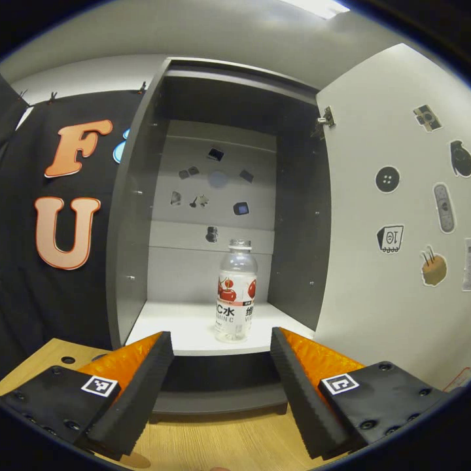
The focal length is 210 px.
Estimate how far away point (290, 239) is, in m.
0.534
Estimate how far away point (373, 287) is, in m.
0.245
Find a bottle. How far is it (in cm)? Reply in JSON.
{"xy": [235, 292], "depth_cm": 32.6}
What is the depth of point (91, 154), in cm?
66.6
